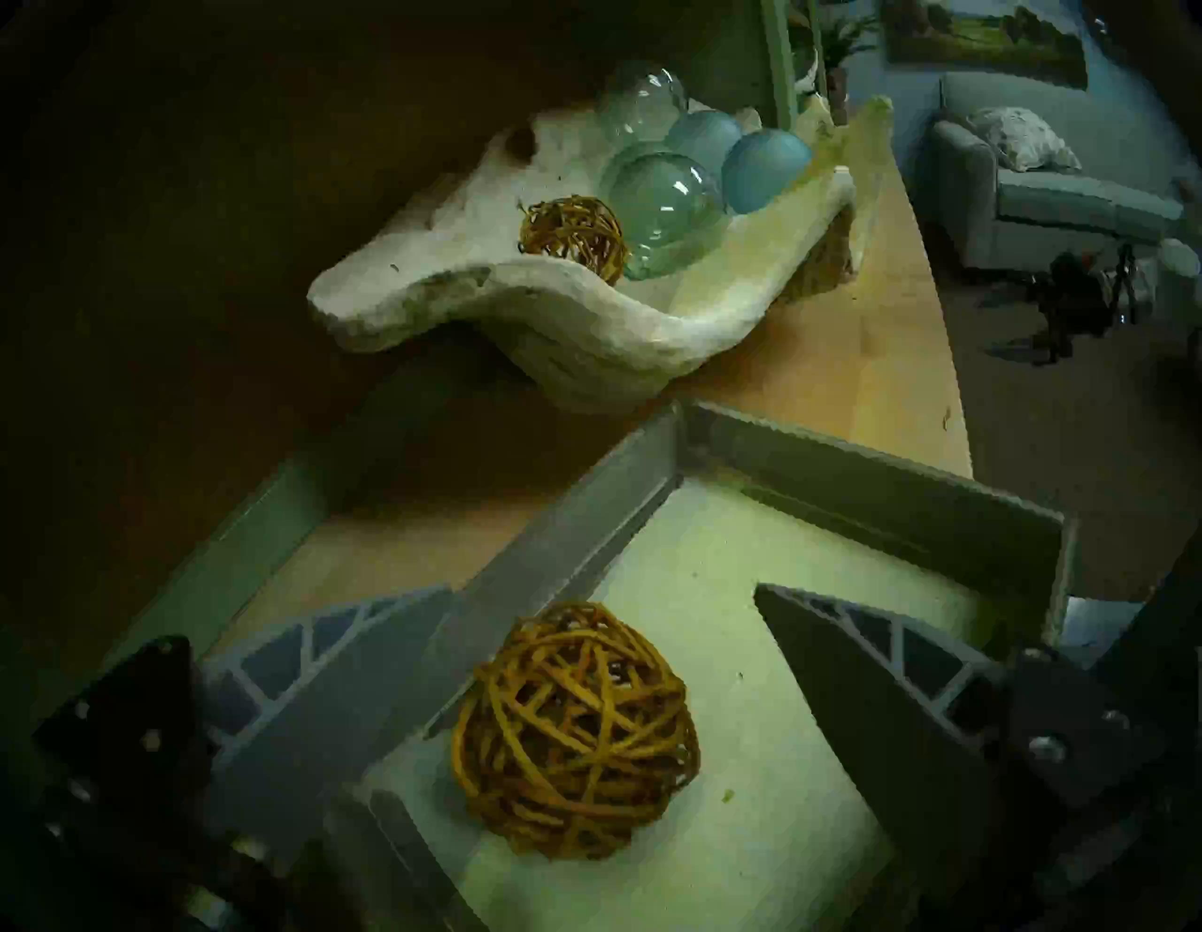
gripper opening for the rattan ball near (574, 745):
7.6 centimetres
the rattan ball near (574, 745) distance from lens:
12.9 centimetres
